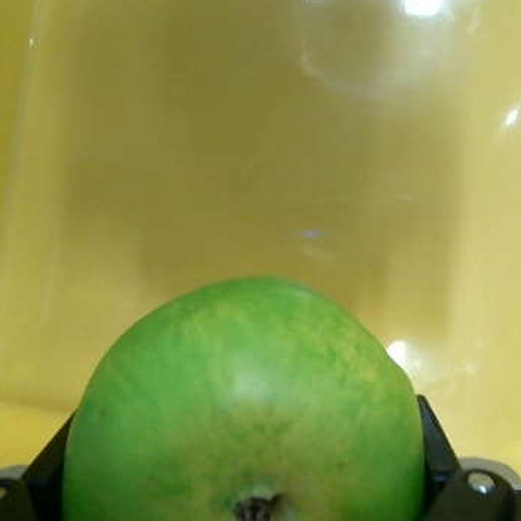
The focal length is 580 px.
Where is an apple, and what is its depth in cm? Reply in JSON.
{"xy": [247, 422], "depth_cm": 10.0}
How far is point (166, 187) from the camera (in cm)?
21.3
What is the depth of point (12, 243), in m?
0.214
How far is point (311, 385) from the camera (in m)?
0.104
